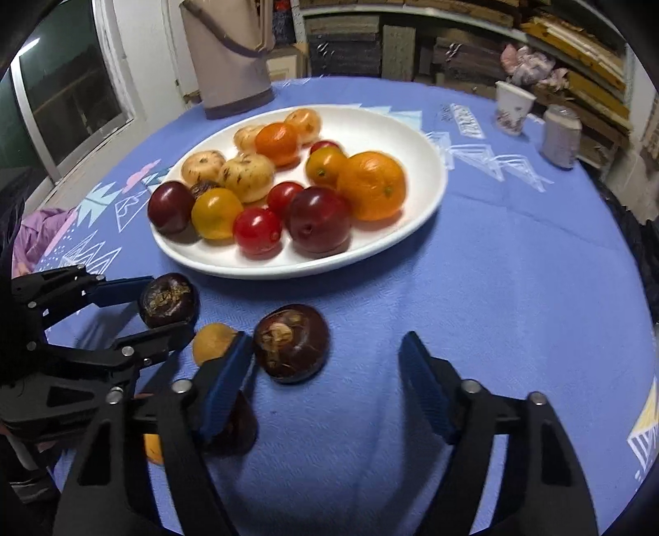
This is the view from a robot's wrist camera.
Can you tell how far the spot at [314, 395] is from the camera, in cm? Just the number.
11.8
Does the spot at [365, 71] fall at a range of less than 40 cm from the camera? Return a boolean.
false
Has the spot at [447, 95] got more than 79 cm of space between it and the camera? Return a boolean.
false
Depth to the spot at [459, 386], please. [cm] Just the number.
6.9
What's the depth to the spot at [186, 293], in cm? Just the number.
14.2
